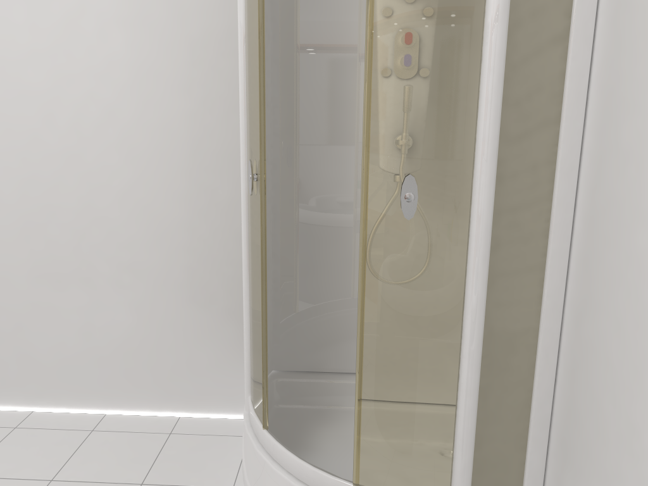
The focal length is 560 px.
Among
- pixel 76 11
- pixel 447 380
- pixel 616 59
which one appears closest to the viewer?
pixel 616 59

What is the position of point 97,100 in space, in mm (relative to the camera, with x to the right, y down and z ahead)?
(-891, -560, 2211)

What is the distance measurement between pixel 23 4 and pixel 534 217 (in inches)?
79.7

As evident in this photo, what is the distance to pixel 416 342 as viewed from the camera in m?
1.42

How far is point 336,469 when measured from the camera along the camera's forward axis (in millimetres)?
1950

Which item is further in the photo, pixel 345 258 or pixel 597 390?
pixel 345 258

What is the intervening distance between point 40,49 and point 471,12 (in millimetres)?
1725

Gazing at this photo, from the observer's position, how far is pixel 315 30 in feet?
6.88

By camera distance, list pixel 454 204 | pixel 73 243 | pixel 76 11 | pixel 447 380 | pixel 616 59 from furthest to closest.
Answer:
pixel 73 243, pixel 76 11, pixel 447 380, pixel 454 204, pixel 616 59

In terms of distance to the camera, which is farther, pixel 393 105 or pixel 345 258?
pixel 345 258

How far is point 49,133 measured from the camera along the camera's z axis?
2249 millimetres

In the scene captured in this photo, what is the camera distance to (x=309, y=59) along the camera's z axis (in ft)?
6.95

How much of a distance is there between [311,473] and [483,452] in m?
0.50

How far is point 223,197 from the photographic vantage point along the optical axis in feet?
7.46

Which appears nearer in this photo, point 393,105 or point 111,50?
point 393,105

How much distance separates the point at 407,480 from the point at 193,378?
48.7 inches

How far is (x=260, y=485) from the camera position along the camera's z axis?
72.5 inches

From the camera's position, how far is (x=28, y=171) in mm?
2287

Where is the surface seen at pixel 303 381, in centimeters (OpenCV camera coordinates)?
(-9, 58, 234)

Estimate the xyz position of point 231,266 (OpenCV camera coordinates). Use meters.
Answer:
(-0.38, 0.10, 2.34)

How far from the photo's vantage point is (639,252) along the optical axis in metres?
1.06

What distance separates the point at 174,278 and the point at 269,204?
0.53 metres

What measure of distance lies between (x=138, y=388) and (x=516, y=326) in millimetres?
1741
